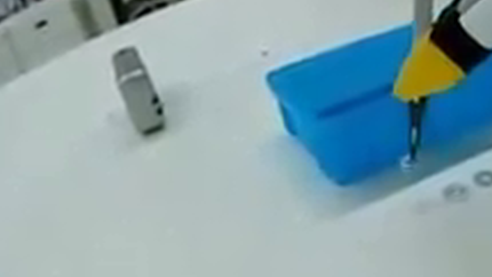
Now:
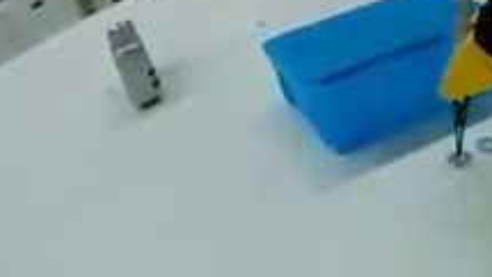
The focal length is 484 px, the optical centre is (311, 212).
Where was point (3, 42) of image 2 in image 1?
[6, 61]
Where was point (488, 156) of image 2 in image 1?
[485, 189]
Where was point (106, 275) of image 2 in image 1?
out of view
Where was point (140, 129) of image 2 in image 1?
[143, 155]
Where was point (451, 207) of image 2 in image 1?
[448, 239]
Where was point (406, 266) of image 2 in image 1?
out of view
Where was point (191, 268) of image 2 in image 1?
out of view
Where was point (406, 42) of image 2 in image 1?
hidden
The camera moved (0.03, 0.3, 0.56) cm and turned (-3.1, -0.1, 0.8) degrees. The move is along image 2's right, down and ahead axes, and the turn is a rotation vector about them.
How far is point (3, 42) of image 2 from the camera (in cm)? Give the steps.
In image 1: (6, 61)
Lens distortion: too large to triangulate
Depth ≈ 204.0 cm
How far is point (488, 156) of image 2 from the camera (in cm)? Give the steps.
In image 1: (485, 189)
Lens distortion: too large to triangulate
Depth ≈ 28.5 cm
